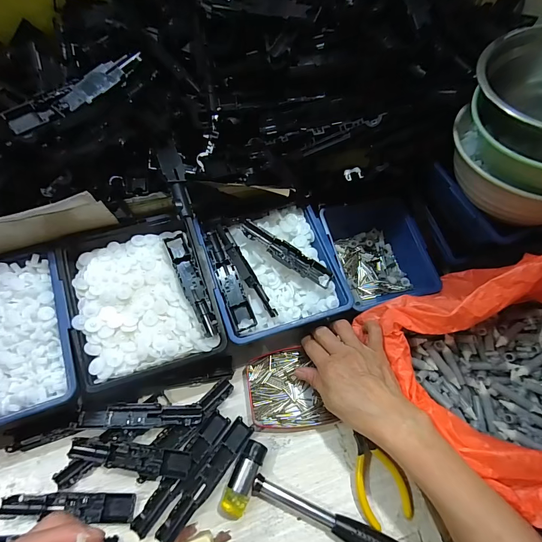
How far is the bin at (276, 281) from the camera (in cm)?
38.6
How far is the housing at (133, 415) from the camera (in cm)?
33.1
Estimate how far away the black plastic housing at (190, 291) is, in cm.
34.4
